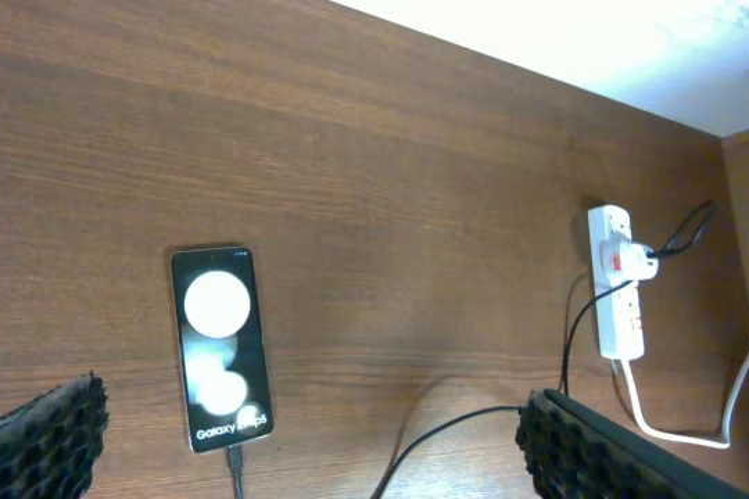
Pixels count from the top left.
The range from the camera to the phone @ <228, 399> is 38 centimetres.
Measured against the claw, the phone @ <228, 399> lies left.
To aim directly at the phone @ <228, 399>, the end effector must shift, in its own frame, down.
